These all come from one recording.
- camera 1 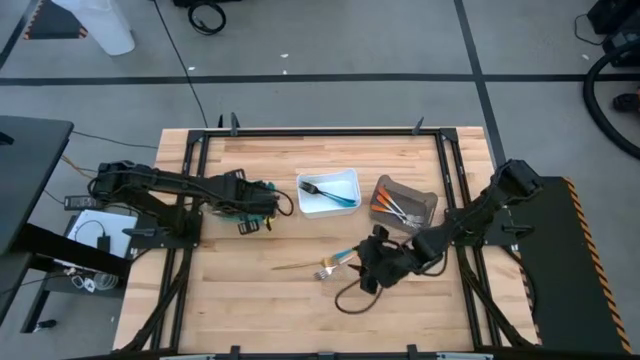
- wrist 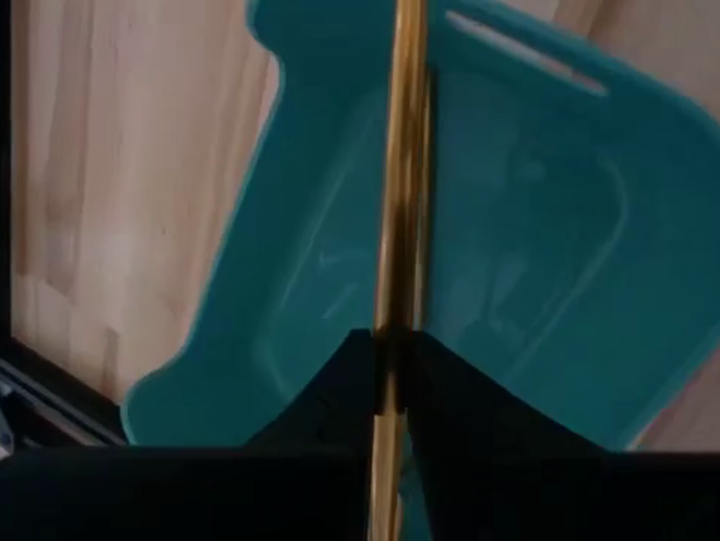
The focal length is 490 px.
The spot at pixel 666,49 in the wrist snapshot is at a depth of 16.3 centimeters.
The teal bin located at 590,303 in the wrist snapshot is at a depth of 19.0 centimeters.
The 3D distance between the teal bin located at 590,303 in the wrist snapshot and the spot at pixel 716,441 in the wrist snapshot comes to 7.1 centimeters.
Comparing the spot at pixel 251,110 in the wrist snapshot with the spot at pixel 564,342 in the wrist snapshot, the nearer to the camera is the spot at pixel 564,342 in the wrist snapshot.
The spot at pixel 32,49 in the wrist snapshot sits 27.4 centimeters from the camera.
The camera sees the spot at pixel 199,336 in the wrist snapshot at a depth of 20.8 centimeters.
